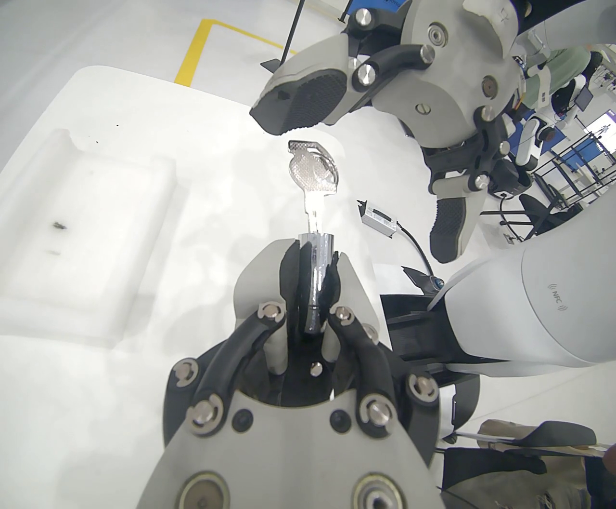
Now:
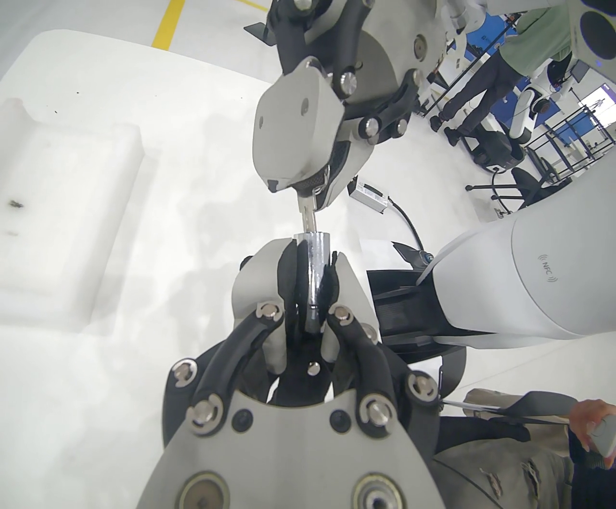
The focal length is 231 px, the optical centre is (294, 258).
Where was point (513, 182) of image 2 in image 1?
[521, 208]
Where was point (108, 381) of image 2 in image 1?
[136, 396]
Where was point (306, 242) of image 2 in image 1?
moved
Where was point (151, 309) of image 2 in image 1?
[179, 328]
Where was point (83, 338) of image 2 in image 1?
[115, 354]
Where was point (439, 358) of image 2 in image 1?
[452, 387]
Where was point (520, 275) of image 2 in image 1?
[532, 303]
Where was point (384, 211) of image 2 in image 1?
[393, 236]
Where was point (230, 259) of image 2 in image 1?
hidden
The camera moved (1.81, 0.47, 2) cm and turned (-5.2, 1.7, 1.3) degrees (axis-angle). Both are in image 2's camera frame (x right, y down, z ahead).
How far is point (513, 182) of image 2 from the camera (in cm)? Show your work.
Same point in image 1: (521, 208)
Lens distortion: too large to triangulate
Depth by eye: about 254.2 cm
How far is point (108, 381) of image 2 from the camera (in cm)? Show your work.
Same point in image 1: (136, 396)
Lens distortion: too large to triangulate
Depth by eye: about 22.5 cm
